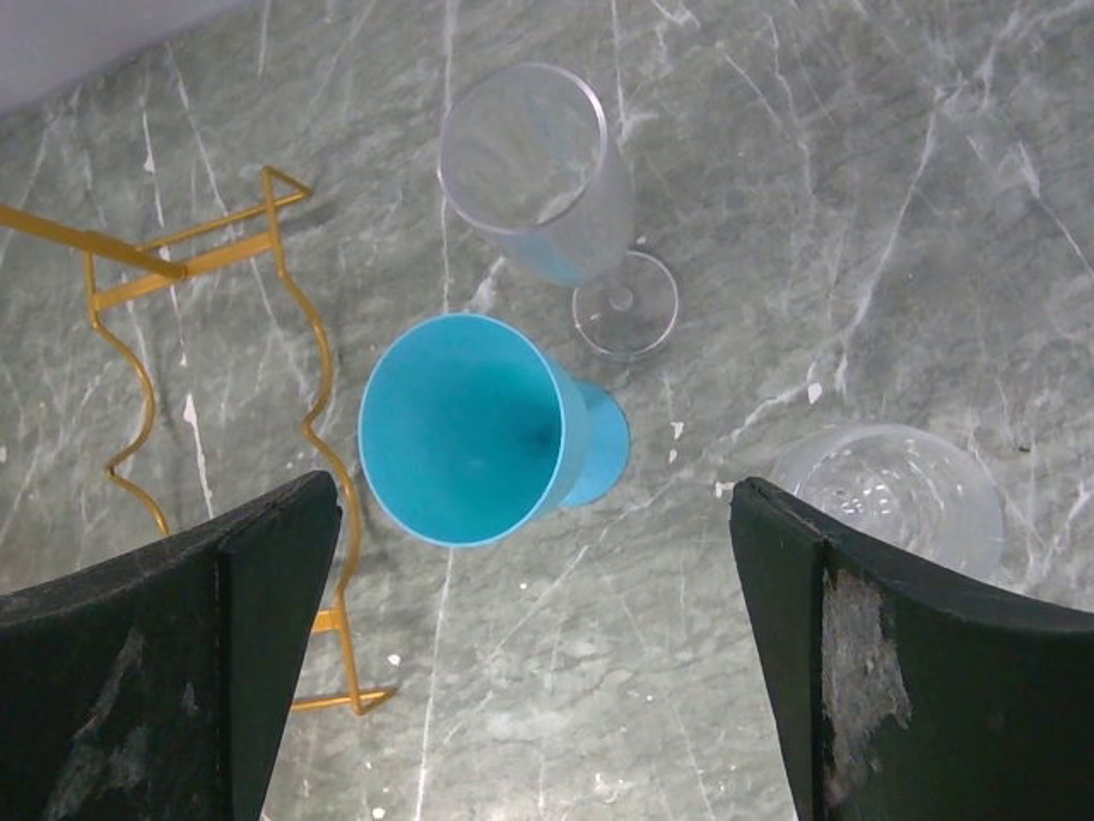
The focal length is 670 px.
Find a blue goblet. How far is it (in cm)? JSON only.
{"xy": [472, 428], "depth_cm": 31.0}
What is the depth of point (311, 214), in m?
0.463
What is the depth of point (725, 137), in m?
0.396
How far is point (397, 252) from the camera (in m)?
0.444
